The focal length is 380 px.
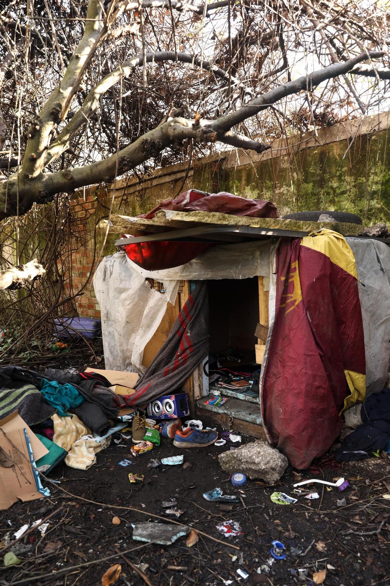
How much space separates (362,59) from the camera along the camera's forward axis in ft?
9.48

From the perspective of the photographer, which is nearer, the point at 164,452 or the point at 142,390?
the point at 164,452

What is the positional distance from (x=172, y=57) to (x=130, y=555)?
3973 mm

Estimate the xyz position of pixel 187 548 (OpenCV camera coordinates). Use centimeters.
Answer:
(-4, 150, 226)

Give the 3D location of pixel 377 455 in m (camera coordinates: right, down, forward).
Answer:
(1.49, 1.33, 3.13)

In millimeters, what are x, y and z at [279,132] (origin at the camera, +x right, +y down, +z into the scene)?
(1074, -2037, 4895)

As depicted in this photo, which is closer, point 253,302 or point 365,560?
point 365,560

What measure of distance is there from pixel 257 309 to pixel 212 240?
8.09 ft

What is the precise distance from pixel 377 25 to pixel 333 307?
2.52 meters

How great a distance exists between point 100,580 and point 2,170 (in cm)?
372

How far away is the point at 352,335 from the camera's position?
3.29 meters

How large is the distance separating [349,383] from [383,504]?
95cm

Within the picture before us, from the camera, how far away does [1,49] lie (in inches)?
164

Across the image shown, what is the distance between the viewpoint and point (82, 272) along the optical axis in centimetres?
726

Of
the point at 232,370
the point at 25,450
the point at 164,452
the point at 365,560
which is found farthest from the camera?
the point at 232,370

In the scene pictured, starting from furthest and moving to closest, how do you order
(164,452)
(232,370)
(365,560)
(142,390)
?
1. (232,370)
2. (142,390)
3. (164,452)
4. (365,560)

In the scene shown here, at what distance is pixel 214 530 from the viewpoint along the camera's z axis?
95.5 inches

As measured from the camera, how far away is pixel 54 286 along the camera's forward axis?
6523 mm

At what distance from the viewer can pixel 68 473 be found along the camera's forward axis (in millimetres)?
3170

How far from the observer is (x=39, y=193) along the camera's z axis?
2.14 meters

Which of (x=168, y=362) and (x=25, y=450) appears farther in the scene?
(x=168, y=362)

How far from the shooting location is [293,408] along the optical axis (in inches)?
120

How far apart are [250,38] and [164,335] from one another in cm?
325
